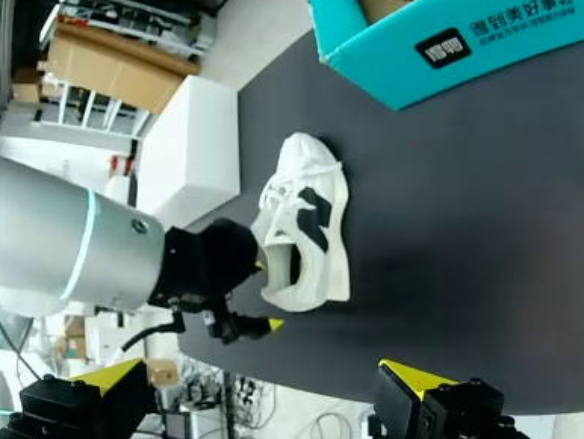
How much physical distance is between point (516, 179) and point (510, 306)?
142 millimetres

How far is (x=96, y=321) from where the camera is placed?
3.31 m

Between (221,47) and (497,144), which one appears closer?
(497,144)

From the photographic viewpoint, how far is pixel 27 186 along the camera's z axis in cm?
17.0

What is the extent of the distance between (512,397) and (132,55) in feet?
12.55

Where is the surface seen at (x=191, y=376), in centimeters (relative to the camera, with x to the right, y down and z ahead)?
(-77.0, 120.5, 218.0)

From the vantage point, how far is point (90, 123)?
427.9 cm

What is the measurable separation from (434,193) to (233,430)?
6.968 ft

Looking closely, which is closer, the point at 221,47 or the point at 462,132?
the point at 462,132

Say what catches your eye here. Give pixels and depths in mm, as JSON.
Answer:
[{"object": "shoe", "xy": [306, 221], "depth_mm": 448}]

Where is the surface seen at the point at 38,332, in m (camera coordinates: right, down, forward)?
(-1.233, 0.522, 1.131)

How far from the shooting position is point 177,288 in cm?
28.3

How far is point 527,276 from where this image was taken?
0.911 feet

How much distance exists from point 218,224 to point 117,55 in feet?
11.40

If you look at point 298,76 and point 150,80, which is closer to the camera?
point 298,76

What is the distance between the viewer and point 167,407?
2.05 m

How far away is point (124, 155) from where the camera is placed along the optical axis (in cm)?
471.4

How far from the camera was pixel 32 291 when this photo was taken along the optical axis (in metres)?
0.19
